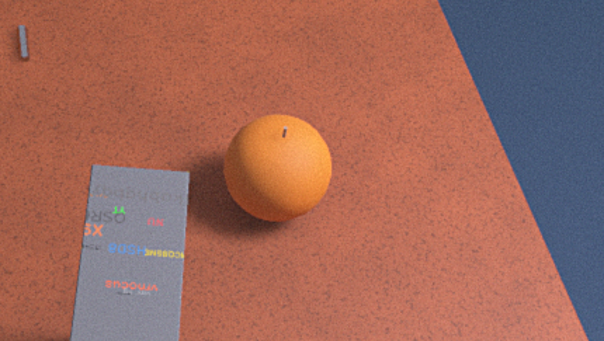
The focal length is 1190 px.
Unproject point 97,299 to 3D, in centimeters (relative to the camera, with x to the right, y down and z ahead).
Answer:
(-10.9, 6.9, 62.8)

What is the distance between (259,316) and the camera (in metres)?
0.869

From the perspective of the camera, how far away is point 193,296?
0.871 meters

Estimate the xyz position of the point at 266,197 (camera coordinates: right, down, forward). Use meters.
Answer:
(-0.026, 0.020, 0.874)

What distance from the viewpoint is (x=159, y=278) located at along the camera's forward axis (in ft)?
2.104

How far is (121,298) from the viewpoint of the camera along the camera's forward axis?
630mm

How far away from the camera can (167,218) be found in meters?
0.667

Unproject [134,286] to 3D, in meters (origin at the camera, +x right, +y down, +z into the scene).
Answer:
(-0.090, 0.063, 0.636)

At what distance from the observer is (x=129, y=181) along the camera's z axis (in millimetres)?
678

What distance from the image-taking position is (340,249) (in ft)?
3.006

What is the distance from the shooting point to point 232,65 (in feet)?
3.338

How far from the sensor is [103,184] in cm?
67.4
